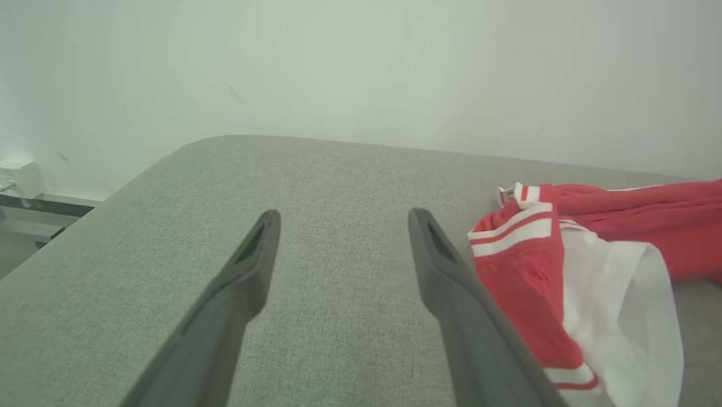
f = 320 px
the spot at pixel 27,42 camera distance	0.577 m
farther object (the spot at pixel 12,221 | the spot at pixel 374,345)	the spot at pixel 12,221
nearest pick (the spot at pixel 607,28, the spot at pixel 111,325)	the spot at pixel 111,325
